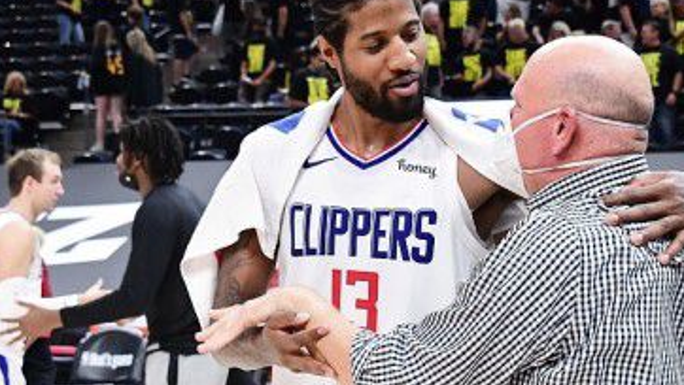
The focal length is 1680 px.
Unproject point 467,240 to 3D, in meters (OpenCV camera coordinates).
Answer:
(0.24, 0.09, 3.24)

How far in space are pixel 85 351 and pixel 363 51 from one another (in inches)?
285

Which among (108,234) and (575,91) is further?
(108,234)

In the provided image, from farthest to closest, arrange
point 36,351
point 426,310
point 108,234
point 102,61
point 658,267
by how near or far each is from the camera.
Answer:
point 102,61 → point 108,234 → point 36,351 → point 426,310 → point 658,267

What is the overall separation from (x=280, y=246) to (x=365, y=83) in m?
0.36

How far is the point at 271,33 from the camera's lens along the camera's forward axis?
1866 centimetres

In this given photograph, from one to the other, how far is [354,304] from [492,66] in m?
12.8

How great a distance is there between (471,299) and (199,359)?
15.2 ft

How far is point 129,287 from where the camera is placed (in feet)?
23.1

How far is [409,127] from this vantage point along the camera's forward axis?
3.30 m

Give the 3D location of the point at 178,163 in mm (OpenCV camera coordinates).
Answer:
(-723, -129, 7469)

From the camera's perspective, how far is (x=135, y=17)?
1776cm

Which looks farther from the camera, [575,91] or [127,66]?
[127,66]

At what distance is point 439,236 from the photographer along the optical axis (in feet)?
10.5

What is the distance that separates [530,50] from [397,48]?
41.4ft

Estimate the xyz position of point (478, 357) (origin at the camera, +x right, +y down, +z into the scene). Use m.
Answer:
(0.20, 0.25, 2.50)

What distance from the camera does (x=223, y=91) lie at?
56.7 feet

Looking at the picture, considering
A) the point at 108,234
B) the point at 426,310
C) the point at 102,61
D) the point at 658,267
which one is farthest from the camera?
the point at 102,61

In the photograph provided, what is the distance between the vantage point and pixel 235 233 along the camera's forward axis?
324 cm

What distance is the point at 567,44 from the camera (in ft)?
8.73

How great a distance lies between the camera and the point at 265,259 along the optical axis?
3.30 metres

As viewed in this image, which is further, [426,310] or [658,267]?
[426,310]

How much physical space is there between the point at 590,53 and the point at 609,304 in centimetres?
41
